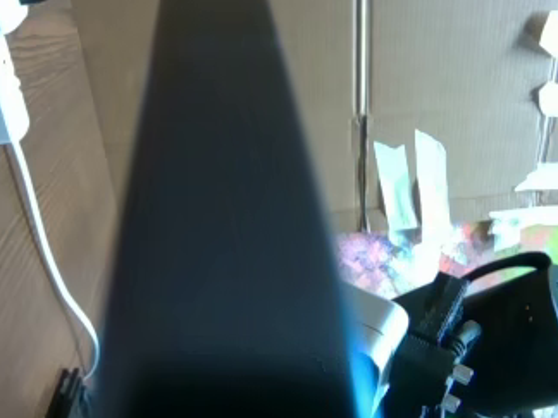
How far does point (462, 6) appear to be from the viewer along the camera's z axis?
0.901m

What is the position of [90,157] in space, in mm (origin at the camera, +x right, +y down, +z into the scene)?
(-292, -80, 846)

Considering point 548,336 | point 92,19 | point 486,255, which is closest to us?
point 548,336

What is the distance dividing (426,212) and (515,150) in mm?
177

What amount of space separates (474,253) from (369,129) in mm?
331

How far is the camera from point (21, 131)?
537 mm

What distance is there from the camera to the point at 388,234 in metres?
1.064

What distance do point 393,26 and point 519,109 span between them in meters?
0.258

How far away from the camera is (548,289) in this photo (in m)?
0.243

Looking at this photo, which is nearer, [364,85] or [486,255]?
[364,85]

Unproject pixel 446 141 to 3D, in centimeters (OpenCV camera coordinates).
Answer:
(28.0, -11.2, 99.5)

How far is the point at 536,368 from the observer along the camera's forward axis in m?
0.239

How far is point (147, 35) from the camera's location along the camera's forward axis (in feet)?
2.887

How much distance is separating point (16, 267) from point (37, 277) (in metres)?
0.055

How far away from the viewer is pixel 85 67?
2.893 ft

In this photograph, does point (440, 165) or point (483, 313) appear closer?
point (483, 313)

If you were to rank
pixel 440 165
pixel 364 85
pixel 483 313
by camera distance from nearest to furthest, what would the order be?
1. pixel 483 313
2. pixel 364 85
3. pixel 440 165

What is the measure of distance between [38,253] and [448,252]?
0.763 meters

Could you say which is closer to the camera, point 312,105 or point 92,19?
point 92,19

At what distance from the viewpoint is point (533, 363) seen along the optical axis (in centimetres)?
24.0

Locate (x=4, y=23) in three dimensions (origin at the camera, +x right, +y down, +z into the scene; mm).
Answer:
(-233, -158, 462)

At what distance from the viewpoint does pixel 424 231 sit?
106.7cm

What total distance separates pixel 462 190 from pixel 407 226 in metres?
0.112
